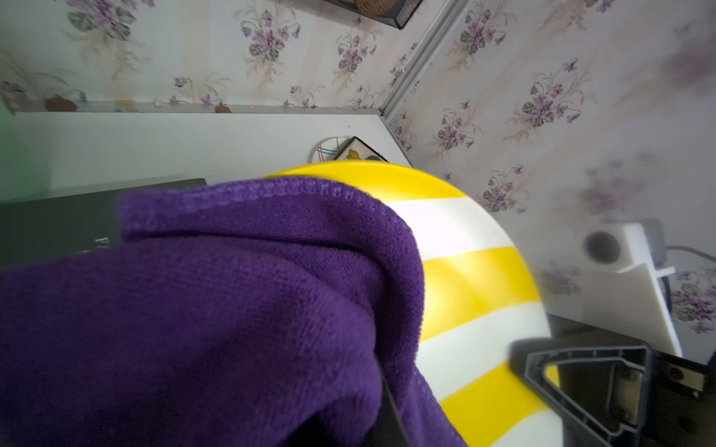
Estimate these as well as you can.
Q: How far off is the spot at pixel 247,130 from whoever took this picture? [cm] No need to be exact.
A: Approximately 51 cm.
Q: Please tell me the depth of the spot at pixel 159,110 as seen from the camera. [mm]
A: Maybe 451 mm.
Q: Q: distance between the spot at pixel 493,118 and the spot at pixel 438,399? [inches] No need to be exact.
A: 27 in or so.
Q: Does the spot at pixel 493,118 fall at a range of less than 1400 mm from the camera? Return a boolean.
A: true
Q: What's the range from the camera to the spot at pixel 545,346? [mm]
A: About 152 mm.
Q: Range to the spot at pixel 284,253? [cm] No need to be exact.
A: The camera is 7 cm from the spot at pixel 284,253.
